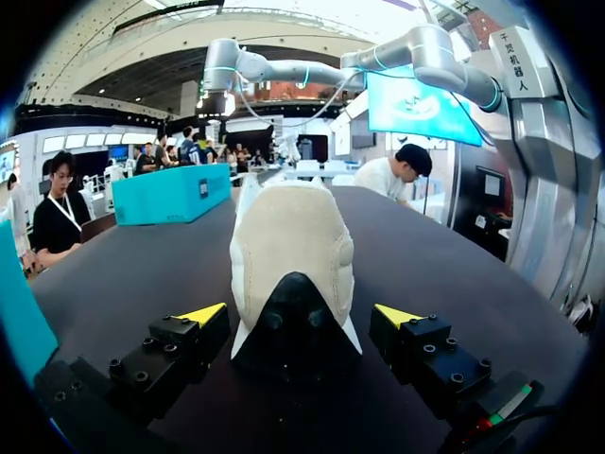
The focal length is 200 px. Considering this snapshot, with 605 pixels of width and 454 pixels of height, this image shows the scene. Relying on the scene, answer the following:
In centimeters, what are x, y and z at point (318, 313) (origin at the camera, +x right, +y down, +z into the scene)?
(0.8, 3.6, 8.3)

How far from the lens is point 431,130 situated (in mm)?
1226

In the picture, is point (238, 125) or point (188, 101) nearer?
point (188, 101)

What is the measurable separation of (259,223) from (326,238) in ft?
0.104

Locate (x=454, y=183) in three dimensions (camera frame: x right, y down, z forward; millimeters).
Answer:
(1374, -435, 1369)

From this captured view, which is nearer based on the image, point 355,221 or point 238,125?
point 355,221

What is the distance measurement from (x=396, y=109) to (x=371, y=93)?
0.861ft

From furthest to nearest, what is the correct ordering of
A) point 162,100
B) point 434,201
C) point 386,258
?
1. point 162,100
2. point 434,201
3. point 386,258

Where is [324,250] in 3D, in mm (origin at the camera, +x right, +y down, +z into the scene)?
(11, 8, 91)

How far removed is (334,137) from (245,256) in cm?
754.6

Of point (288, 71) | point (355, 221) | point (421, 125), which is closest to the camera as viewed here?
point (355, 221)

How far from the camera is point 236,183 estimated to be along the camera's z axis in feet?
7.540

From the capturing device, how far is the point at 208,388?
0.094m

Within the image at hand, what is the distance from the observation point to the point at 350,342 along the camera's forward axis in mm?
108

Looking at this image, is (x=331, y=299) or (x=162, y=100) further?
(x=162, y=100)

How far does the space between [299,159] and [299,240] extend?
375.0cm

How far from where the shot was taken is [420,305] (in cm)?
17.2

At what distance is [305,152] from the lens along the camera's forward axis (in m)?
3.586

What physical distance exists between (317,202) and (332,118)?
7.875m

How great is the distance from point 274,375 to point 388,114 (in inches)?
72.01

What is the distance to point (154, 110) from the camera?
455.9cm

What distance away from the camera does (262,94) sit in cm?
540.2

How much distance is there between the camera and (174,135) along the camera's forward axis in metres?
5.194
